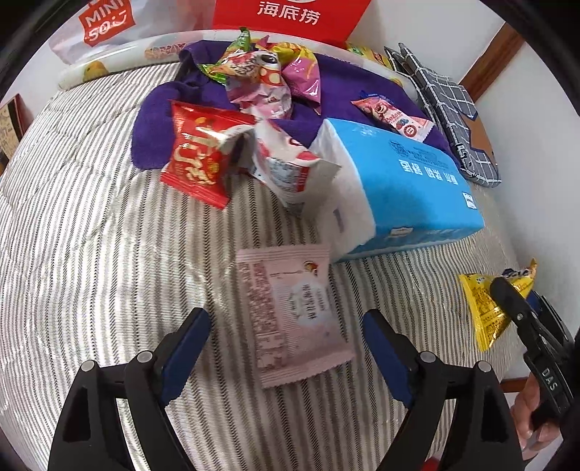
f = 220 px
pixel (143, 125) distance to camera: 115 mm
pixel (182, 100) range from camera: 136 mm
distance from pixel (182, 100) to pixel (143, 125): 44 mm
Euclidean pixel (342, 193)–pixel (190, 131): 93 mm
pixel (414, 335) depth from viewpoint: 148 mm
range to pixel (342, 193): 121 mm
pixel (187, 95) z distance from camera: 140 mm
